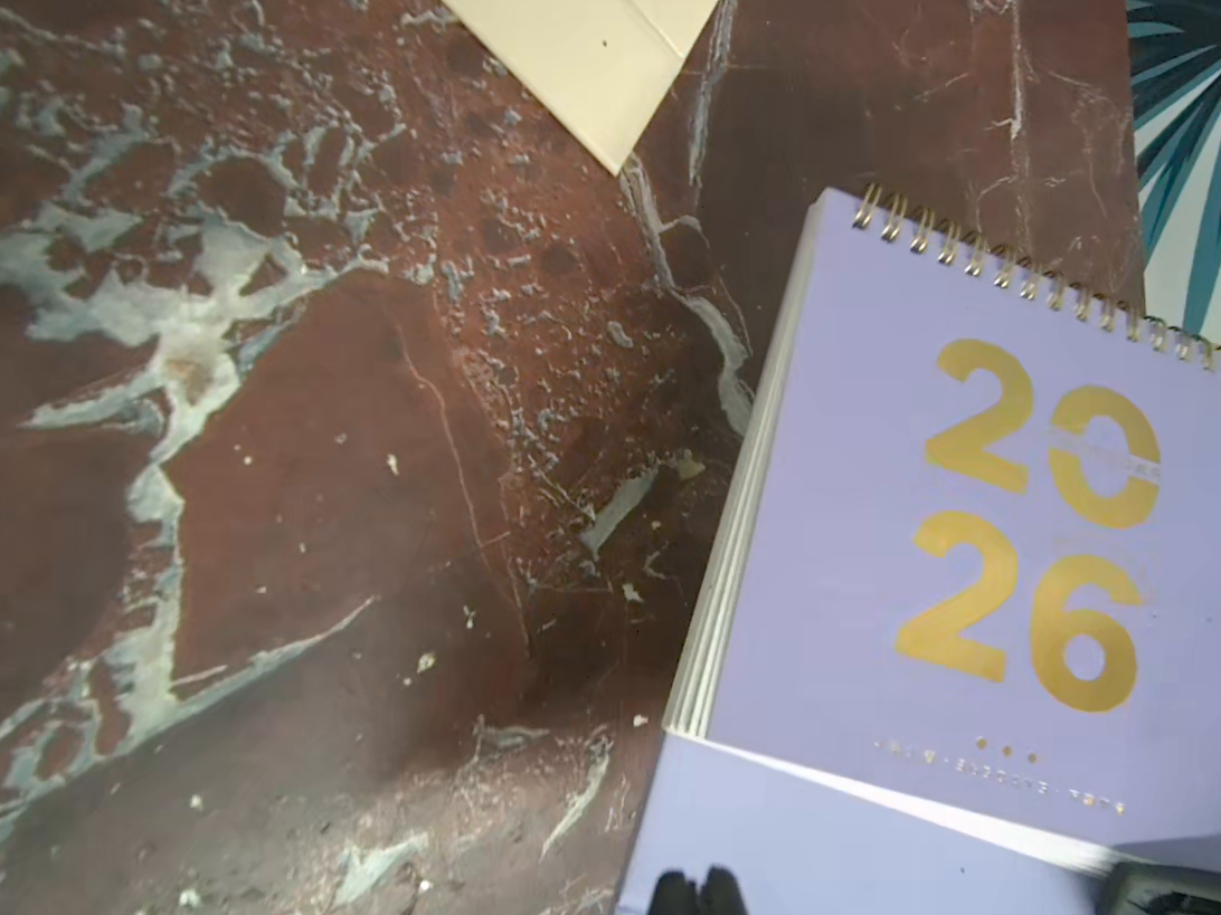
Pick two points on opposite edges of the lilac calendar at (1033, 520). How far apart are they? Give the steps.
Actual span: about 13.4 cm
Edge pixels: (957, 806), (1094, 295)
Span in pixels = sqrt((1094 - 957)^2 + (806 - 295)^2) = 529 px
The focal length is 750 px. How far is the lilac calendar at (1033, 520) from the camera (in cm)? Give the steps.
Distance = focal length * actual span / span in pixels = 750 * 13.4 / 529 = 19.0 cm
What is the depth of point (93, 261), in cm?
15.6
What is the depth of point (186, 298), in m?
0.165
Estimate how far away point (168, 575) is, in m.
0.168
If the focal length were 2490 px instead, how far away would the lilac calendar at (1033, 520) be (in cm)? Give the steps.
Distance = focal length * actual span / span in pixels = 2490 * 13.4 / 529 = 63.1 cm
